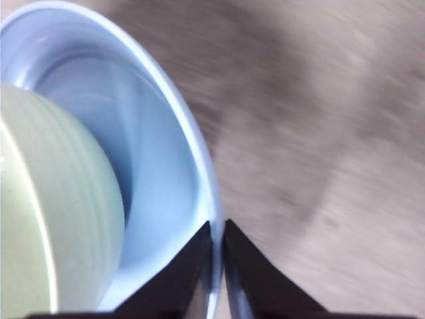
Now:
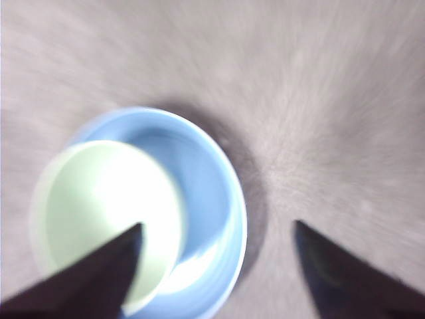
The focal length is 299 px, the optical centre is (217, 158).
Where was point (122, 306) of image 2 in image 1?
on the gripper
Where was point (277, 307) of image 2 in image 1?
hidden
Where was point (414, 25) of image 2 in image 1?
out of view
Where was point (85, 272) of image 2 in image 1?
on the gripper
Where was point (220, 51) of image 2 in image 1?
out of view
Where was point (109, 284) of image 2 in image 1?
on the gripper
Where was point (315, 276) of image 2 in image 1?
on the gripper
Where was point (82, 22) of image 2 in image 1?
out of view
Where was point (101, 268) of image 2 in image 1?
on the gripper
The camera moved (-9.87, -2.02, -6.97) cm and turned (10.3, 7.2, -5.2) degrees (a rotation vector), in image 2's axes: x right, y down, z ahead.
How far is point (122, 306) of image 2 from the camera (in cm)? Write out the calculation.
Match in image 1: it moves with the camera, so can't triangulate
Depth by eye ≈ 10.5 cm
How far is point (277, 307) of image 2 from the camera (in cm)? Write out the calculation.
Match in image 1: hidden, so can't triangulate
Depth by eye ≈ 25.0 cm
